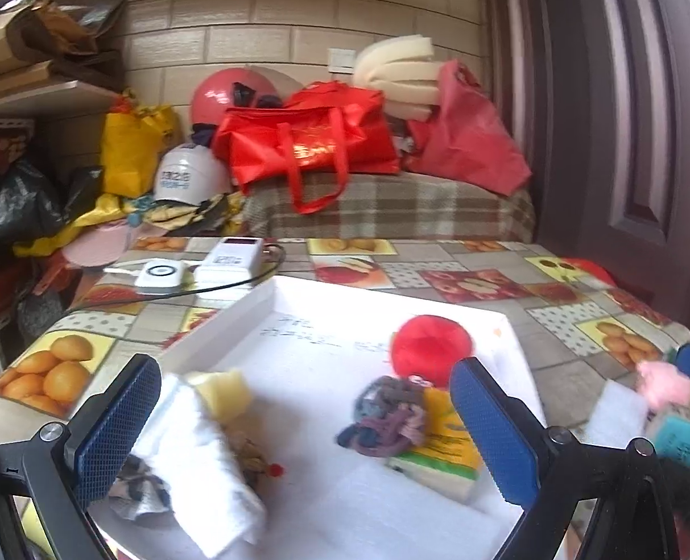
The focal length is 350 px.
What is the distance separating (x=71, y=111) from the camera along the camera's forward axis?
69.9 centimetres

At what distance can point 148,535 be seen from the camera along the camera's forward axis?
0.121 metres

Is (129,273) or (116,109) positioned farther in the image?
(116,109)

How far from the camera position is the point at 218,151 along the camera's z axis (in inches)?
29.33

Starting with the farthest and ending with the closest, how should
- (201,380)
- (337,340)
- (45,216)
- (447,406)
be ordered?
(45,216) → (337,340) → (447,406) → (201,380)

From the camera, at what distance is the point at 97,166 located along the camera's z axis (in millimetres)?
706

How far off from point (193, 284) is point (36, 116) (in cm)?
88.2

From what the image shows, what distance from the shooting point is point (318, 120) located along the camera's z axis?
714mm

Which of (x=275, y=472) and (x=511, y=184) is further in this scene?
(x=511, y=184)

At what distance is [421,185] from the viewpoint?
781 mm

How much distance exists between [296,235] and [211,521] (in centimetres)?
70.2

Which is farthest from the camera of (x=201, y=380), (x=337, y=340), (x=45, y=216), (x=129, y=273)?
(x=45, y=216)

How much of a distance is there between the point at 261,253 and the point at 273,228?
0.287 meters

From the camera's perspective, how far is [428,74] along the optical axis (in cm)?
75.4

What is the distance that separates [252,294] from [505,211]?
27.42 inches

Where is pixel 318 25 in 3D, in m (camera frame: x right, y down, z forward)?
(-0.061, -0.804, 0.898)

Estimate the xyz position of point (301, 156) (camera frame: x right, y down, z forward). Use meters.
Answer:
(-0.089, -0.259, 0.701)

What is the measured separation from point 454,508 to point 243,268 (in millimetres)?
335

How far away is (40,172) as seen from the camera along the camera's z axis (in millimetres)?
623

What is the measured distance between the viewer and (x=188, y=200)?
30.52 inches

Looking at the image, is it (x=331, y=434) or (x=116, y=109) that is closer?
(x=331, y=434)

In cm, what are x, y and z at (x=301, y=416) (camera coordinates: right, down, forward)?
(-2.9, 9.6, 23.1)

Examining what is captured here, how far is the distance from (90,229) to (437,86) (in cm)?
97.1
